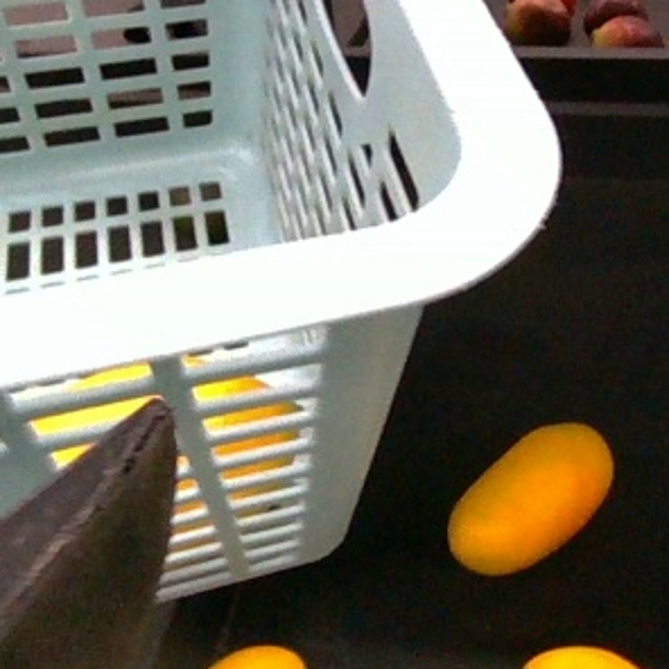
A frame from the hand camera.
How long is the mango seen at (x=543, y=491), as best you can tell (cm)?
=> Probably 11.2 cm.
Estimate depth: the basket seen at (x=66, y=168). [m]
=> Depth: 0.397 m.
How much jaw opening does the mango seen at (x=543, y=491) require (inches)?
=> Looks like 2.4 in.
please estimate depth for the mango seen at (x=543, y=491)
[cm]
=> The camera is 51.7 cm from the mango seen at (x=543, y=491).
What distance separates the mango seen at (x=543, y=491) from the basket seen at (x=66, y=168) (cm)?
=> 30.9 cm or so.
